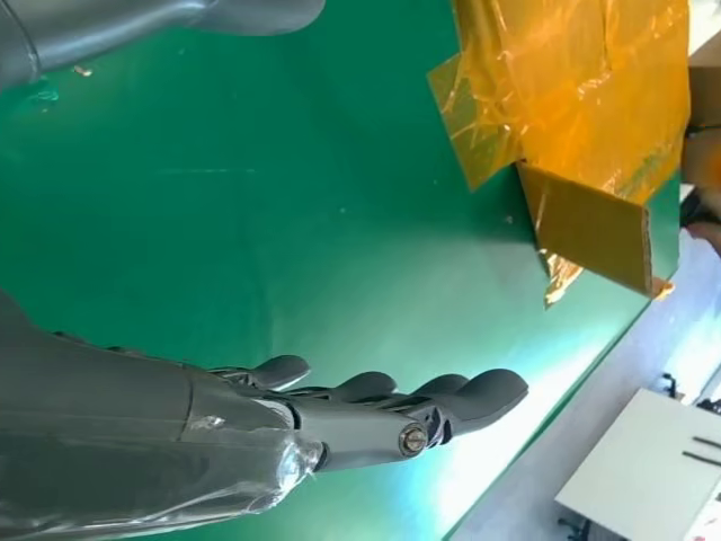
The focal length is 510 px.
From where this photo was taken, how far away is pixel (341,187), in millimeters? Roughly is fine. Tell me briefly. The camera is 266 millimetres from pixel (341,187).
Need depth of pixel (201,98) from the camera. In millimeters, please. Roughly is fine. Tell me briefly. About 208 millimetres.
What's the distance from my viewpoint to pixel (158,317), in millimeters? Roughly is fine. Tell me briefly. I'd say 217 millimetres.
For this photo, is pixel (214,74) or pixel (363,142) closer to the camera? Tell me briefly. Pixel (214,74) is closer.
